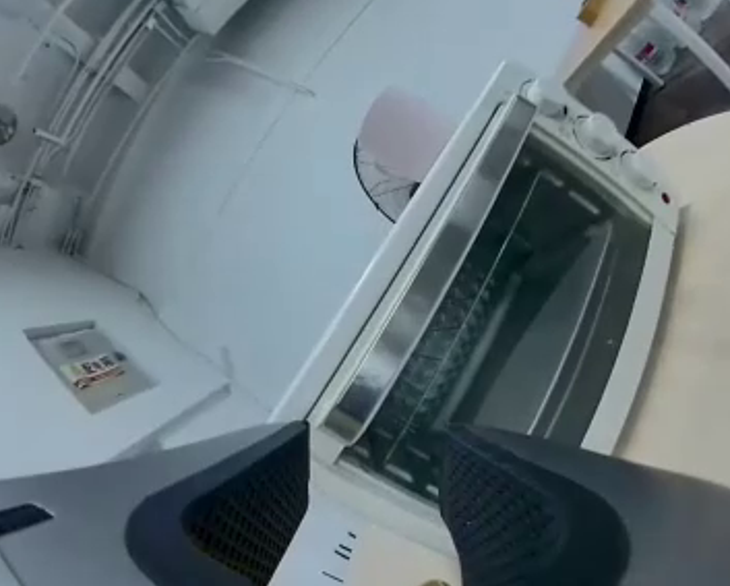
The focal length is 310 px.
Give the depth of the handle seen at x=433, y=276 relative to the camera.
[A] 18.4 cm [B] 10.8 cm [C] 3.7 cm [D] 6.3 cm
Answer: A
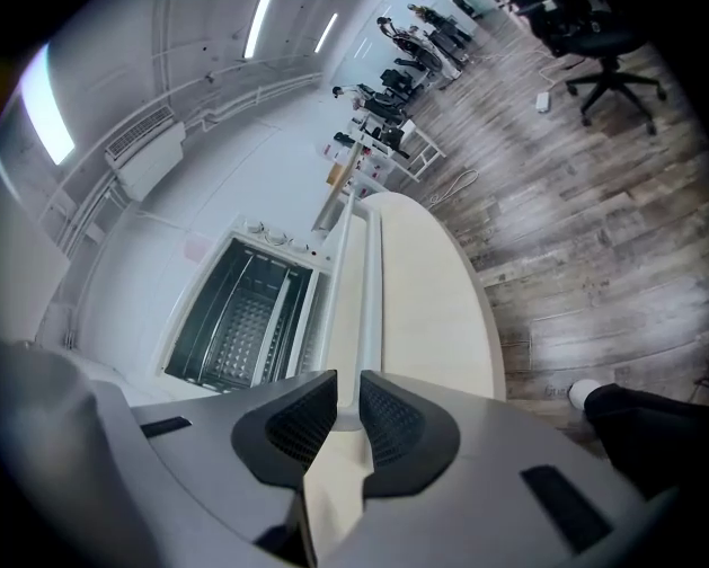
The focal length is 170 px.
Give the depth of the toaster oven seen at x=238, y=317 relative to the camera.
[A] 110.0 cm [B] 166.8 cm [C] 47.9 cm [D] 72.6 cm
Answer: C
